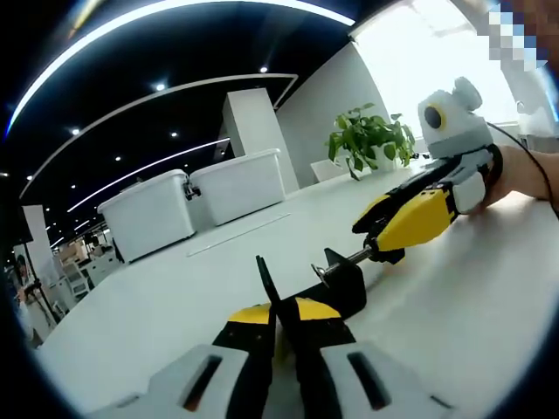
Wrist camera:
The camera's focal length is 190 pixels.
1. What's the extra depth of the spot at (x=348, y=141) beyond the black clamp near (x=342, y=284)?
23.6 inches.
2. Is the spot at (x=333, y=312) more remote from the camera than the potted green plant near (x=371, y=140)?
Nope.
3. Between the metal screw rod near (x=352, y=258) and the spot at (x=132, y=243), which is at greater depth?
The spot at (x=132, y=243).
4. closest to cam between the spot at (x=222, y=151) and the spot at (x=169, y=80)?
The spot at (x=169, y=80).
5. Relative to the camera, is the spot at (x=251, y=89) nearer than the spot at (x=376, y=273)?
Nope.
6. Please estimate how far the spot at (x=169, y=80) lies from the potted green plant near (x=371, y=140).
117.5 inches.
